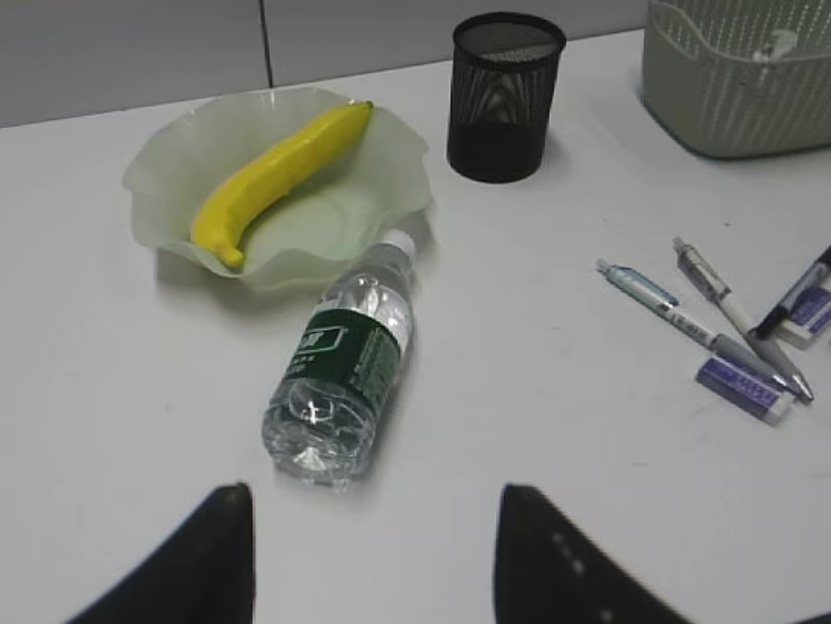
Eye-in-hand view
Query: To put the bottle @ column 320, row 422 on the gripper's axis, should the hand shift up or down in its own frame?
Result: In gripper coordinates, pointing straight at the bottle @ column 320, row 422 requires the gripper to move down.
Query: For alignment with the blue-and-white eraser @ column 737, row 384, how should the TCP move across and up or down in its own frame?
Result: The gripper should go 0.215 metres right and 0.105 metres down.
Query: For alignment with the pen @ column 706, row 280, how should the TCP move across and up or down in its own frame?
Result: The sideways and vertical offset from the gripper's axis to the pen @ column 706, row 280 is 0.227 metres right and 0.068 metres down.
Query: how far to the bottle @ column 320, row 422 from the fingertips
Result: About 0.262 metres from the bottle @ column 320, row 422.
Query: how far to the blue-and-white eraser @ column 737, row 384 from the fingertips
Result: About 0.384 metres from the blue-and-white eraser @ column 737, row 384.
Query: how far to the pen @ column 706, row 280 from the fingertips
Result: About 0.449 metres from the pen @ column 706, row 280.
